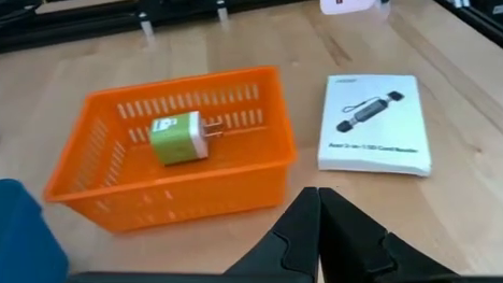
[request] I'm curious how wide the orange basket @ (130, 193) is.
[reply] Approximately 15.1 centimetres.
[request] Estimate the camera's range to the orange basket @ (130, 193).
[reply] Maybe 20.7 centimetres.
